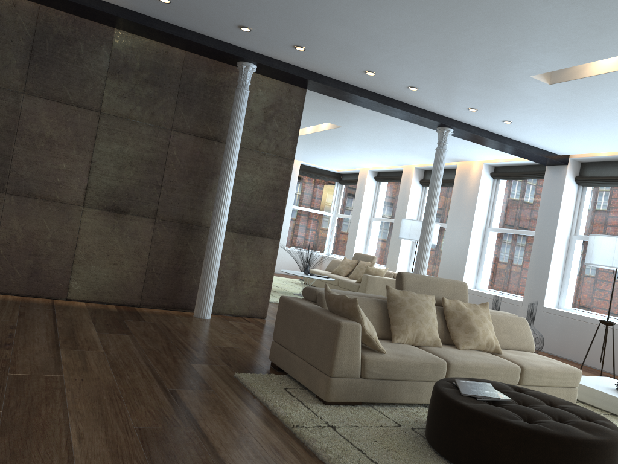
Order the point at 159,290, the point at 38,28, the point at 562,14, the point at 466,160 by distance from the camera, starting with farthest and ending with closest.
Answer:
the point at 466,160, the point at 159,290, the point at 38,28, the point at 562,14

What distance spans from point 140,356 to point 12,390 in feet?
3.78

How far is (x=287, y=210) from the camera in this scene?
14110 millimetres

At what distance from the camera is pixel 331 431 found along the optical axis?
3.09m

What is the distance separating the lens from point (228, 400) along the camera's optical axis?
338 cm

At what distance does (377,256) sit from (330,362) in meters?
9.53

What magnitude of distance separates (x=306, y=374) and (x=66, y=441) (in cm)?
175

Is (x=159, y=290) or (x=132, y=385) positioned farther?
(x=159, y=290)

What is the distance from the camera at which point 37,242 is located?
17.9 feet

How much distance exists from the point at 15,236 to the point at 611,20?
5535 mm

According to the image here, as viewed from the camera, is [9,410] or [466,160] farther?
[466,160]

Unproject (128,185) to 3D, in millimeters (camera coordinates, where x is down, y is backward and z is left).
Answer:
(-507, -5800, 1952)

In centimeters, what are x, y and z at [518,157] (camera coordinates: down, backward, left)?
(-123, -884, -347)

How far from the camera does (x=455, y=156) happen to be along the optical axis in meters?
9.68

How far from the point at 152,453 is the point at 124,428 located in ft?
0.98

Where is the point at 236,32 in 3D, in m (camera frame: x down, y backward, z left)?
(-2.01, -5.40, 0.73)

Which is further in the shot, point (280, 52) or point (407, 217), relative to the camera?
point (407, 217)

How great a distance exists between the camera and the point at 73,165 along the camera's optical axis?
5.54 metres

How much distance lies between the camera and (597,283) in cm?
789

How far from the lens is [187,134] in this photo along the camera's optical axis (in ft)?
19.8

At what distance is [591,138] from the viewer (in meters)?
6.93

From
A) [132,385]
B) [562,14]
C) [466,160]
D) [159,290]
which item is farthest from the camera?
[466,160]

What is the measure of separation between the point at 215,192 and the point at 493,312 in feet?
10.9
